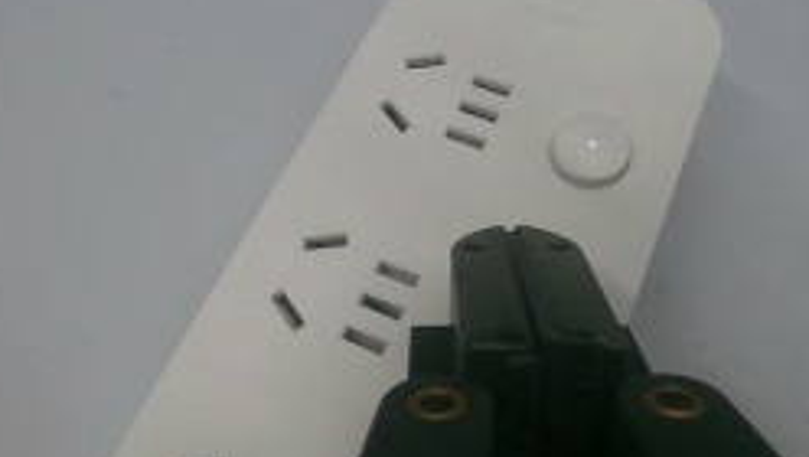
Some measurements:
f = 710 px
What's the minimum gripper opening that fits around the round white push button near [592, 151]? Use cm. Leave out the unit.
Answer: 1.5
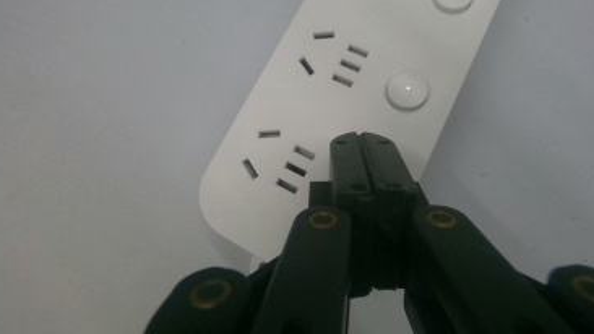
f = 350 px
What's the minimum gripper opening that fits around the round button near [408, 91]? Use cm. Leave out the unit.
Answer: 1.4
